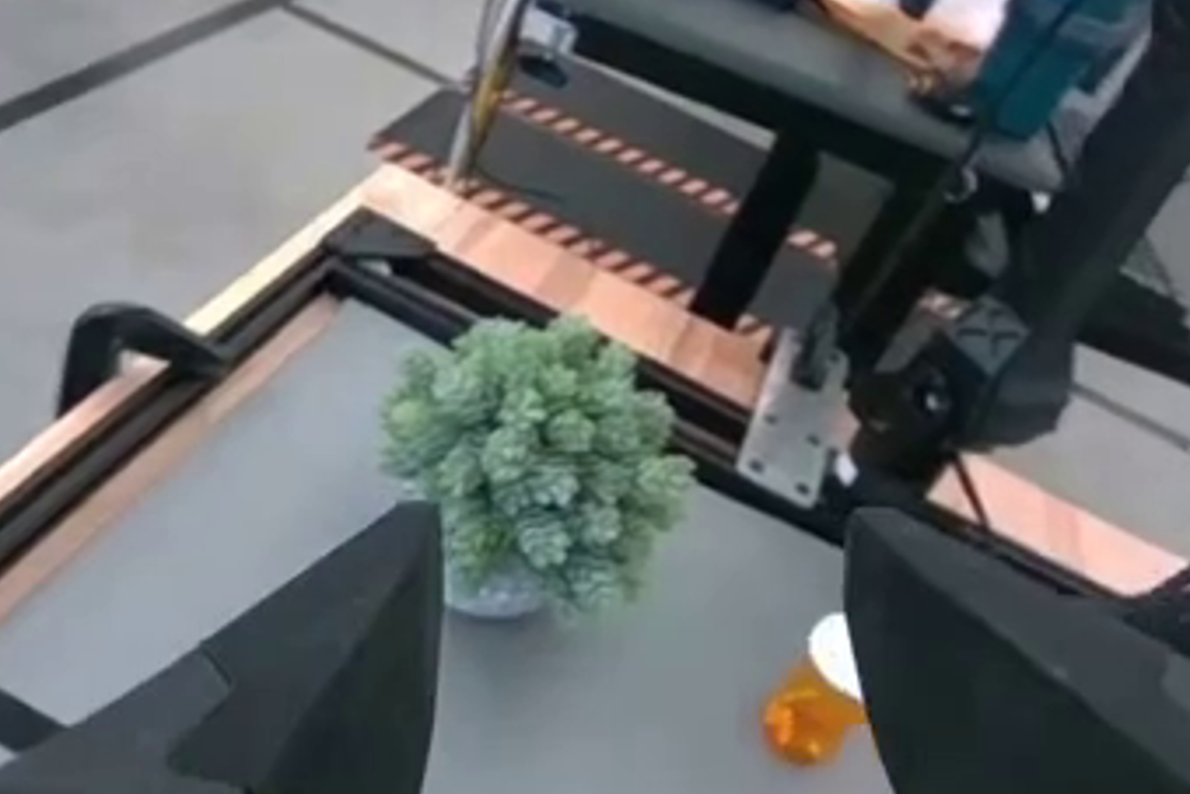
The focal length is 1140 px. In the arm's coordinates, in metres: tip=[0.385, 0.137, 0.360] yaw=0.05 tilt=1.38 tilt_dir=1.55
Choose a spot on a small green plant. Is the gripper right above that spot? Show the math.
Small green plant: at (523, 421)
Where the gripper would land: below the image
Offset right in the image ≈ 0.045 m
Offset up in the image ≈ 0.310 m
Image right, in the arm's axes = (cos(yaw), sin(yaw)) = (cos(0.05), sin(0.05)) = (0.999, 0.050)
Image up, in the arm's axes = (-sin(yaw), cos(yaw)) = (-0.050, 0.999)
Move = offset right · image right + offset up · image up = 0.045 · (0.999, 0.050) + 0.310 · (-0.050, 0.999) = (0.029, 0.312) m
Goal = tip + move = (0.385, 0.137) + (0.029, 0.312) = (0.414, 0.449) m
Distance to move = √(0.029² + 0.312²) = 0.313 m
Lined up (within 0.02 m)? 0.313 ≥ 0.02, so no
